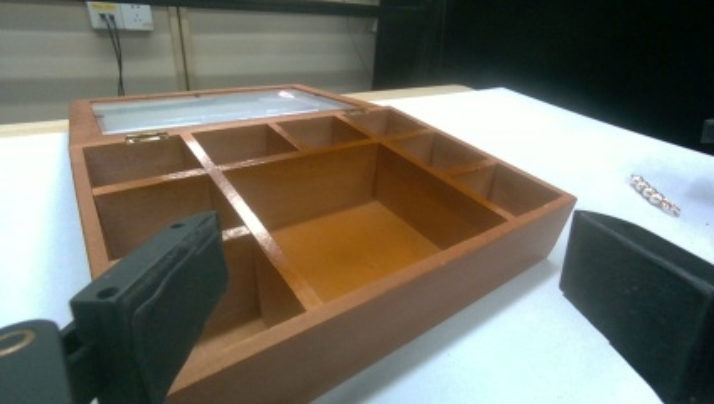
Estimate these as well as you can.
From the camera's point of view, which is nearer: point (228, 216) or point (186, 310)? Answer: Point (186, 310).
Depth of point (68, 192) from the viewer? Answer: 28.0 centimeters, roughly.
depth of point (159, 287) Answer: Approximately 6.5 centimeters.
what is distance of point (588, 22) to the camera Answer: Somewhere near 98.0 centimeters.
Point (186, 187): more than 10 centimeters from the lens or not? Answer: yes
distance from camera to point (115, 160)? Answer: That's 23.4 centimeters.
